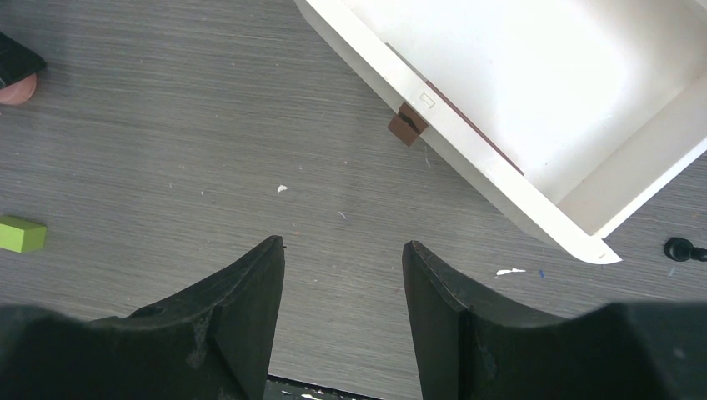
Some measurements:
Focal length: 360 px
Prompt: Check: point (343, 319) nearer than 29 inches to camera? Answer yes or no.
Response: yes

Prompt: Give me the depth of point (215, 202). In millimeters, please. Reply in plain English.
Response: The z-distance from the camera to point (215, 202) is 362 millimeters.

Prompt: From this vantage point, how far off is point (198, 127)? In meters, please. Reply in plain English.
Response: Relative to the camera, point (198, 127) sits at a depth of 0.359 meters.

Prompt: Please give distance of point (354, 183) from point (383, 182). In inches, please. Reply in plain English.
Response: Point (354, 183) and point (383, 182) sit about 1.1 inches from each other.

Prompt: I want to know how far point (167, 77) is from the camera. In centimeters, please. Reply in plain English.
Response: Point (167, 77) is at a depth of 35.9 centimeters.

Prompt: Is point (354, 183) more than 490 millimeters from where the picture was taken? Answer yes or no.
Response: no

